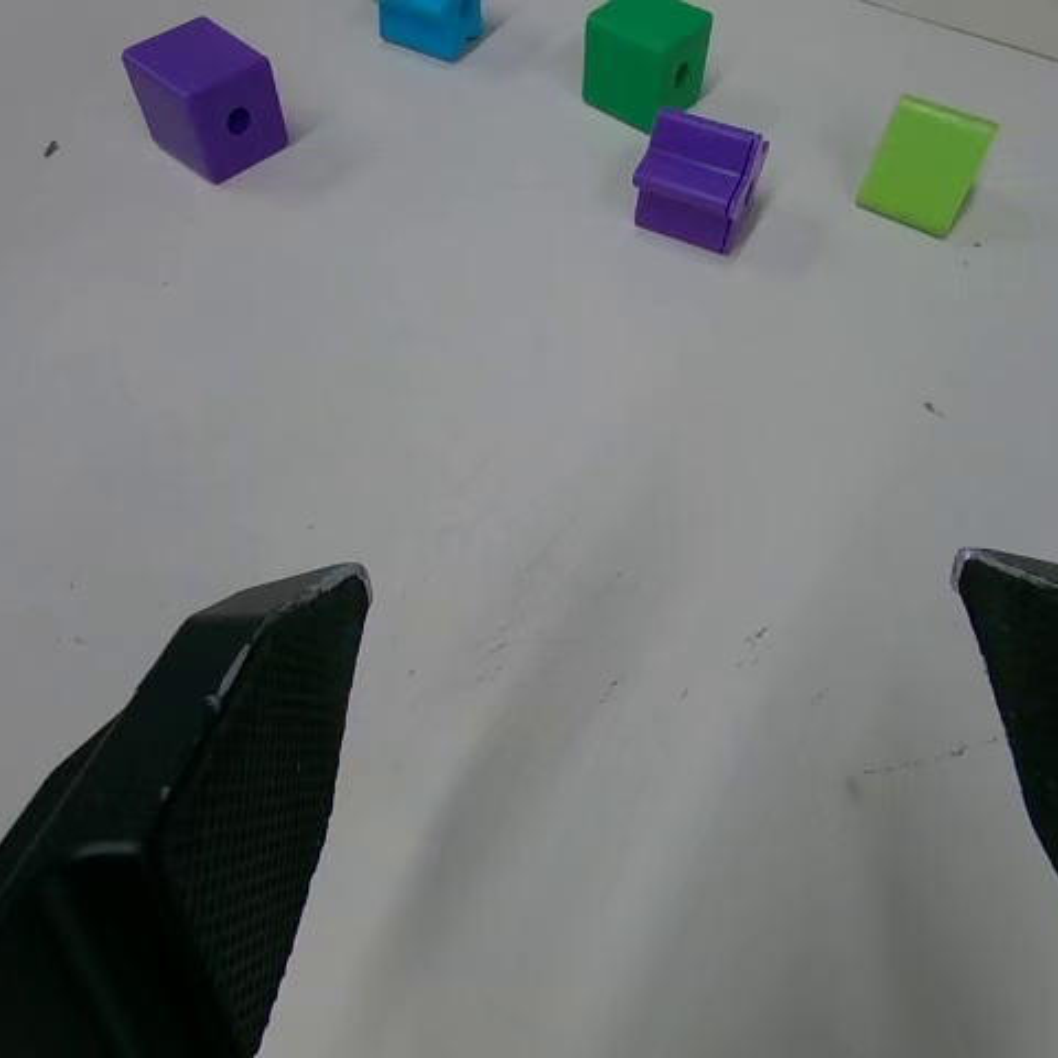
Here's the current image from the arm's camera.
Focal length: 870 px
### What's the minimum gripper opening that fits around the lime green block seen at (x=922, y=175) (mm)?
It measures about 28 mm.

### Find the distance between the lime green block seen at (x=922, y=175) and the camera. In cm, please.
It's 24.6 cm away.

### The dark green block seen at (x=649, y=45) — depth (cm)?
Around 25.3 cm.

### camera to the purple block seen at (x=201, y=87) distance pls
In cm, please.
22.9 cm or so.

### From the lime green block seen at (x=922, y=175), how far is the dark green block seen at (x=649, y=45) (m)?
I'd say 0.088 m.

